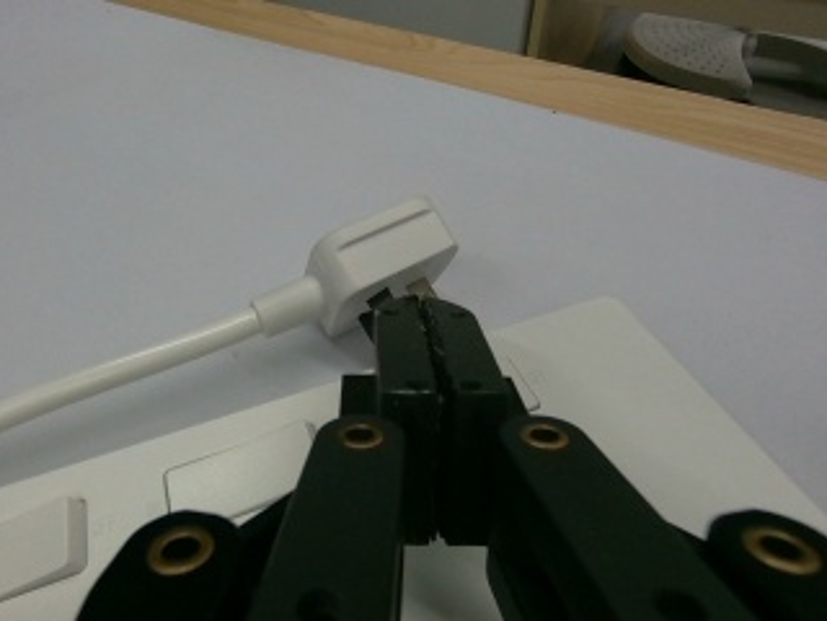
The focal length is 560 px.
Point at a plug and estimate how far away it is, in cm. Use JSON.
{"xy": [394, 252], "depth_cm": 13.5}
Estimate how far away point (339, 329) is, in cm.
14.8
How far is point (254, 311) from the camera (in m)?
0.14
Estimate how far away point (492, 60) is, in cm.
33.1
